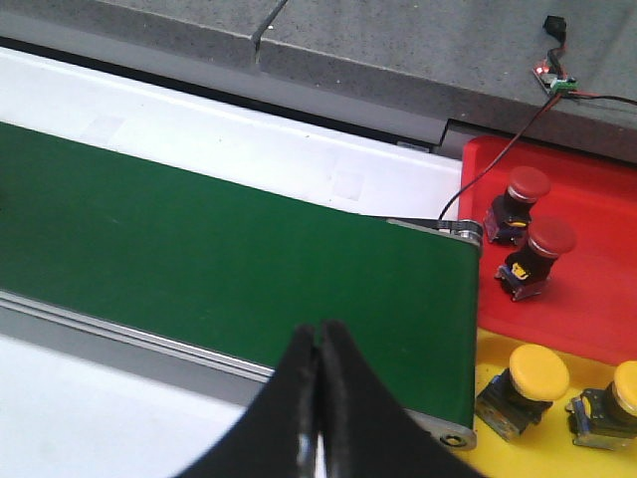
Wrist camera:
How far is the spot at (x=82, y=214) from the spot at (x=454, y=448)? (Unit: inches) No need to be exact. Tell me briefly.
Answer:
The distance from the spot at (x=82, y=214) to the spot at (x=454, y=448) is 12 inches.
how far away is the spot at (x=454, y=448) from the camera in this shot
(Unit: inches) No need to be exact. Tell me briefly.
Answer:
In camera coordinates, the spot at (x=454, y=448) has a depth of 12 inches.
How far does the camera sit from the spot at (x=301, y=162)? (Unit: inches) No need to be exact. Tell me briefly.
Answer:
From where the picture was taken, the spot at (x=301, y=162) is about 21 inches away.
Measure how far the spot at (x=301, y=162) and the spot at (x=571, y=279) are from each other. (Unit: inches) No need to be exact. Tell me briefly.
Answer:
Straight-line distance, the spot at (x=301, y=162) to the spot at (x=571, y=279): 11 inches.
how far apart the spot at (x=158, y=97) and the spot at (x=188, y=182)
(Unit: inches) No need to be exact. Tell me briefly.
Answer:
The 3D distance between the spot at (x=158, y=97) and the spot at (x=188, y=182) comes to 9 inches.
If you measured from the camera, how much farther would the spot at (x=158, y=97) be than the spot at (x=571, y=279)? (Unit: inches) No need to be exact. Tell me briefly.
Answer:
Measured from the camera, the spot at (x=158, y=97) sits behind the spot at (x=571, y=279) by 5 inches.
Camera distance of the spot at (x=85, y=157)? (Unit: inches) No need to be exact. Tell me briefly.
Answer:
Along the camera's viewing axis, the spot at (x=85, y=157) is 16 inches out.
